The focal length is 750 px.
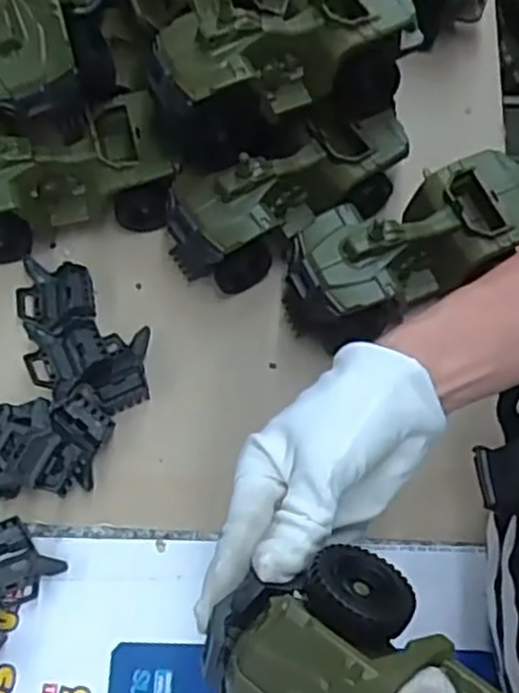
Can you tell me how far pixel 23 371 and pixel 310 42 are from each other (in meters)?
0.302

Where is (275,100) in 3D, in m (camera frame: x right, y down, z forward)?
(0.012, -0.170, 0.547)

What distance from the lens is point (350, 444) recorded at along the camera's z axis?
31.6cm

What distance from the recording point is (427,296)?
0.559 m

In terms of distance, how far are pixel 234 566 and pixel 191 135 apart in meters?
0.325

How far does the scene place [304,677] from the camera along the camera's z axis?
0.262 metres

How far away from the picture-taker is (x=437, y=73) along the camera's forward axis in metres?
0.671

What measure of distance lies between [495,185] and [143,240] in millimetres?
266

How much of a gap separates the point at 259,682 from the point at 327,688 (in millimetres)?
31

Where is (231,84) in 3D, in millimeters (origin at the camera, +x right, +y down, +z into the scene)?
(-17, -165, 498)

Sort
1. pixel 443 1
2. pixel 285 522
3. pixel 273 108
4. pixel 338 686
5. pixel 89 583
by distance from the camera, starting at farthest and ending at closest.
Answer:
1. pixel 443 1
2. pixel 273 108
3. pixel 89 583
4. pixel 285 522
5. pixel 338 686

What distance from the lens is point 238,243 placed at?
533 millimetres

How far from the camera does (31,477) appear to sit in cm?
50.2

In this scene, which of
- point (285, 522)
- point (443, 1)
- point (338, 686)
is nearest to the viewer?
point (338, 686)

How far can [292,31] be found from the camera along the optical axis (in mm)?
530

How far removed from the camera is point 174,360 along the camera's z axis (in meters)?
0.565

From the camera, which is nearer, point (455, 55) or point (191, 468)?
point (191, 468)

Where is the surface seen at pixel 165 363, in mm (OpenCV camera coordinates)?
(-70, 13, 562)

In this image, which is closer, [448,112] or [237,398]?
[237,398]

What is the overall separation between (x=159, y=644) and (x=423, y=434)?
0.247 m

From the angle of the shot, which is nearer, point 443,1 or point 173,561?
point 173,561

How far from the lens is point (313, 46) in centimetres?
53.1

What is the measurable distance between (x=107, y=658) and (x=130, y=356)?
0.212 meters
